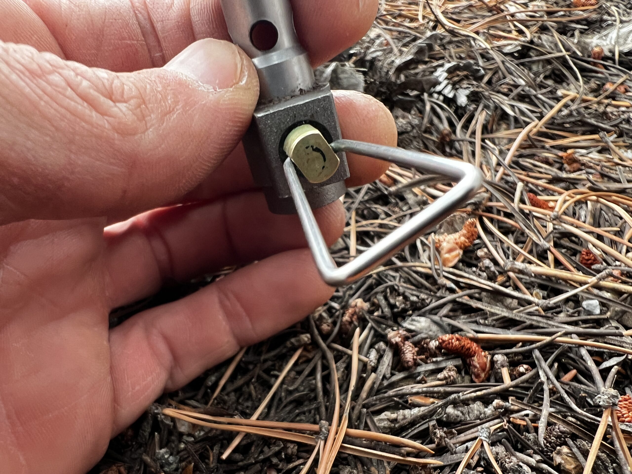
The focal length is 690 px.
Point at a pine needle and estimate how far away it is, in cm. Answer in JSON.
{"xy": [305, 440], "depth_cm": 18.3}
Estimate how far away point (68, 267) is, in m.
0.202
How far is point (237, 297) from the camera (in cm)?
21.7
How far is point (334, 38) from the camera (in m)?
0.197
